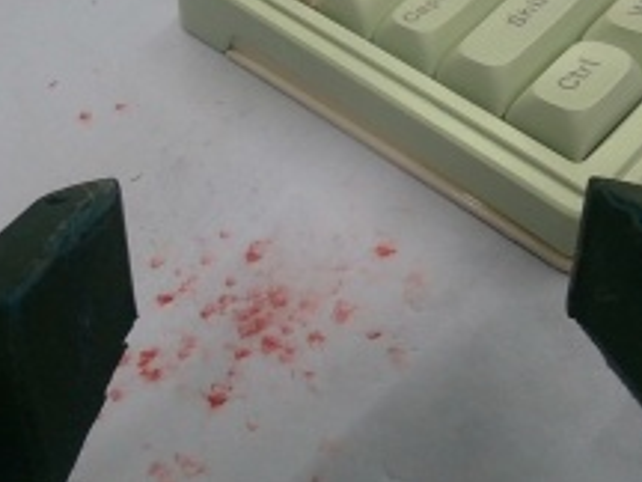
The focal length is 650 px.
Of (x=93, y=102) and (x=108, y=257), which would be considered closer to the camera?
(x=108, y=257)

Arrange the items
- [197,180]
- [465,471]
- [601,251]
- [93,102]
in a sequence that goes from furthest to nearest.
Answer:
[93,102] → [197,180] → [465,471] → [601,251]

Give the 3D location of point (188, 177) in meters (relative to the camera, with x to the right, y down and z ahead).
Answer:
(-0.036, -0.017, 0.177)

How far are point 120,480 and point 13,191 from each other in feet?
0.325

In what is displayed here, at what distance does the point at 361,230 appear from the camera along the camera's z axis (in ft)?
0.506

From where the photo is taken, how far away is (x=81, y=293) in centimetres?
8.9

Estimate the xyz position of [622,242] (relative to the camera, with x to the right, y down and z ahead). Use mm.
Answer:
(43, 0, 92)

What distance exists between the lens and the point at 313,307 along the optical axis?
14.7 centimetres

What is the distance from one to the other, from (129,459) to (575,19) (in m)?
0.132

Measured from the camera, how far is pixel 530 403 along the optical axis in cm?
12.4

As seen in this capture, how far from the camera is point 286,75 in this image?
0.177 m

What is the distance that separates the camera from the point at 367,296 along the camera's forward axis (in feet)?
0.475

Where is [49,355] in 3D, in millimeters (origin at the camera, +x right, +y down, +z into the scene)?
(-34, 14, 79)

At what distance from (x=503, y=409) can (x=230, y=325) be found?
2.49 inches

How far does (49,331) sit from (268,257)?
81 millimetres

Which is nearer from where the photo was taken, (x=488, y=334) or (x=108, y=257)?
(x=108, y=257)

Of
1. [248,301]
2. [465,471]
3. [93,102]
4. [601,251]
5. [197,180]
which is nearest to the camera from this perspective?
[601,251]

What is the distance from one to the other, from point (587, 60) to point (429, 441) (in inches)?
3.16

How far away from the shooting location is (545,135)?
127mm

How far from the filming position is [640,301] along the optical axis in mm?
89

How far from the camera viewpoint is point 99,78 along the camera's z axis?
0.687ft

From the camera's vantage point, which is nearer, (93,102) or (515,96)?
(515,96)

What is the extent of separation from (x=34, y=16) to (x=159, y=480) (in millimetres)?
183
